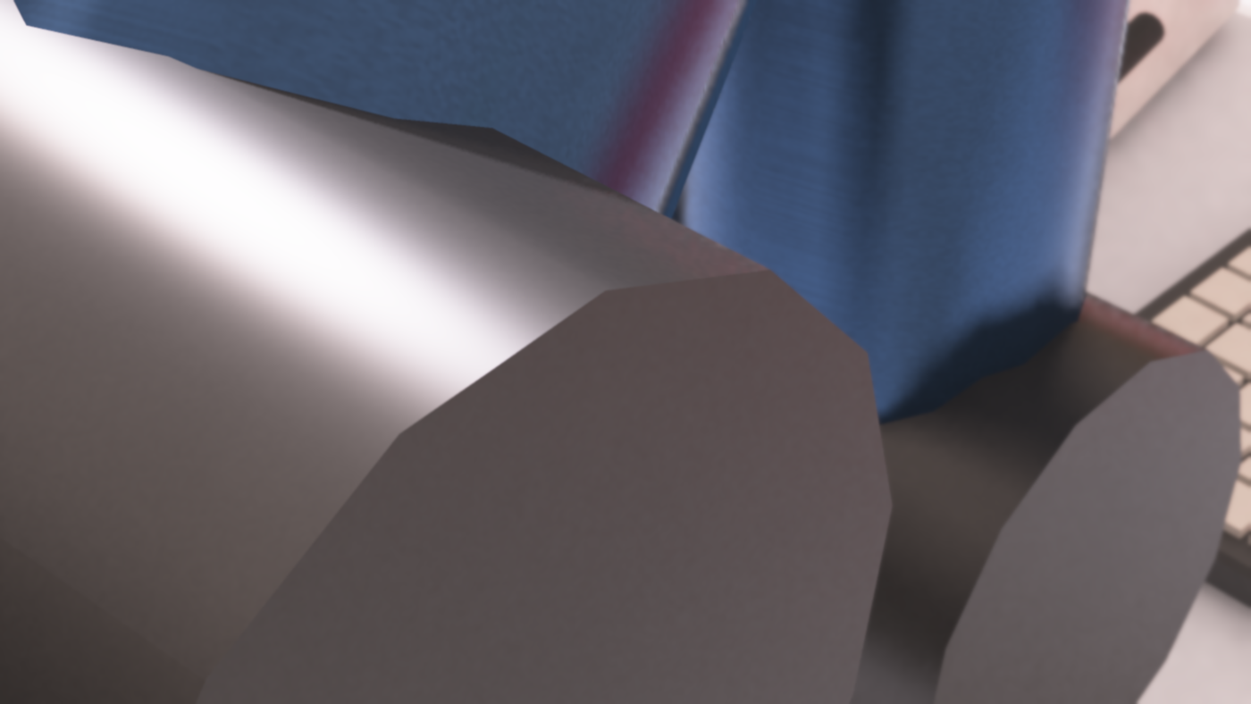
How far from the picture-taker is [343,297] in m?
0.24

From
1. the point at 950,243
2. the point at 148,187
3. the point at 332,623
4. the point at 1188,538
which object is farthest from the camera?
the point at 1188,538

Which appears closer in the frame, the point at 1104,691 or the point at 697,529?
the point at 697,529

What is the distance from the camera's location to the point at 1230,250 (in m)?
0.90

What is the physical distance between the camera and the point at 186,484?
232 millimetres

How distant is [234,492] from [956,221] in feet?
0.99

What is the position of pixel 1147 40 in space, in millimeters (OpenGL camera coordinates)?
(153, 91, -853)

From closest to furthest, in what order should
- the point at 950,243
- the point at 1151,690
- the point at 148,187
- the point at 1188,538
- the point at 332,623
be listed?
the point at 332,623
the point at 148,187
the point at 950,243
the point at 1188,538
the point at 1151,690

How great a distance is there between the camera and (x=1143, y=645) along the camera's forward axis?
1.971 feet

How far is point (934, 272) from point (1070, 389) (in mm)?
37

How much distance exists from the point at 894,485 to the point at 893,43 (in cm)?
8.7

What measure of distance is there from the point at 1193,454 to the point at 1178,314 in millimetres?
299

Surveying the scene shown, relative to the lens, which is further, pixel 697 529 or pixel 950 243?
pixel 950 243

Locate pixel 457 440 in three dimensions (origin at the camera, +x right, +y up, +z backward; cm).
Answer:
(-1.4, -0.7, -23.4)

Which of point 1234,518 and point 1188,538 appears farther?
point 1234,518

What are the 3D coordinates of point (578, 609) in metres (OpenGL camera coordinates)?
(-0.004, -0.023, -0.260)

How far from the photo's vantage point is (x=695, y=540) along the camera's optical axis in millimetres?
271

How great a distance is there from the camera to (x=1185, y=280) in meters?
0.89

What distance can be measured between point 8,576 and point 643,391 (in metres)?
0.06

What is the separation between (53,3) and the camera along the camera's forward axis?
0.28 meters

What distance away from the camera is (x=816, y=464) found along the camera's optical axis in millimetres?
282

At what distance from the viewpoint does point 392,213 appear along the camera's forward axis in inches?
9.87
